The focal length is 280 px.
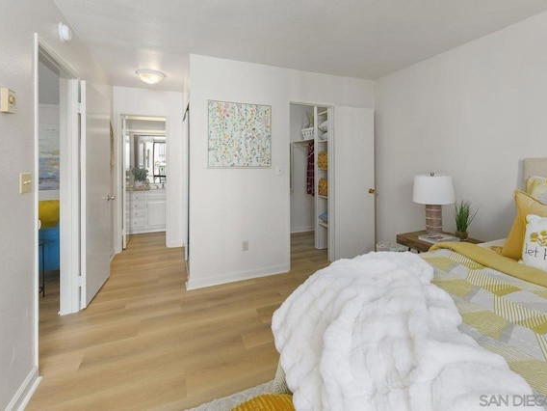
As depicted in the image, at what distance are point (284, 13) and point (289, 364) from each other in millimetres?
2393

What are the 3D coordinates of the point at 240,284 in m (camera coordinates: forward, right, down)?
(3.19, -0.36, 0.87)

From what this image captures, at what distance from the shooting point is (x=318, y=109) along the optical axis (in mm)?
4663

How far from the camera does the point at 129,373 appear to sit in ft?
5.89

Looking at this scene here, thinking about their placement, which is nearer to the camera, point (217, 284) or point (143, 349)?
point (143, 349)

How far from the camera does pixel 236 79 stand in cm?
319

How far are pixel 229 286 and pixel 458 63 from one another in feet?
10.8

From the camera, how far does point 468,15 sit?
2190 mm

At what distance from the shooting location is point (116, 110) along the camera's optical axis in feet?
14.6

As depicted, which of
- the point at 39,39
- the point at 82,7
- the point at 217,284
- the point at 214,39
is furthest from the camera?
the point at 217,284

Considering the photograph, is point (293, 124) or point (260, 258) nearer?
point (260, 258)

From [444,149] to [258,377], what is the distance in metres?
2.76

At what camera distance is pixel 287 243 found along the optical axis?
11.6ft

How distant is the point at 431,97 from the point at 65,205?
12.3ft

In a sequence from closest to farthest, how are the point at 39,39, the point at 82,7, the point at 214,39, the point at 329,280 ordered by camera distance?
the point at 329,280, the point at 39,39, the point at 82,7, the point at 214,39

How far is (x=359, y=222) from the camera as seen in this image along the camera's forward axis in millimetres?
3794

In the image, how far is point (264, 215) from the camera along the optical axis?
3408 mm

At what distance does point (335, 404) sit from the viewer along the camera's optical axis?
2.44ft

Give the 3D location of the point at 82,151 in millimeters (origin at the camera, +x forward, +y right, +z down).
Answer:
(2613, -1692, -476)

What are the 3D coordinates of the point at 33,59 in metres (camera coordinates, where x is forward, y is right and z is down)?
(1.78, -1.44, -0.88)

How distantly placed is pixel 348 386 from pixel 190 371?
1.40 metres

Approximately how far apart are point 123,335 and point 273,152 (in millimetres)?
2287

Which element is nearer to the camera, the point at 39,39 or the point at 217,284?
the point at 39,39
